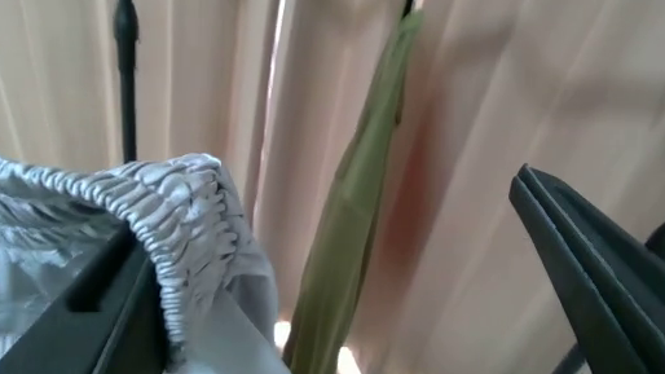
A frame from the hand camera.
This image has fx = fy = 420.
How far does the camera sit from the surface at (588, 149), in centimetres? 63.6 cm
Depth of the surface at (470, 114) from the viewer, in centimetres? 66.6 cm
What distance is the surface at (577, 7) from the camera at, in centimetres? 55.0 cm
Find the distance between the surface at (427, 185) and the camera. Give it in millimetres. 747 mm
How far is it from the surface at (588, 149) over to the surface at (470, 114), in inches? 7.3 in
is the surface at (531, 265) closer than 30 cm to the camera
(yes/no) no
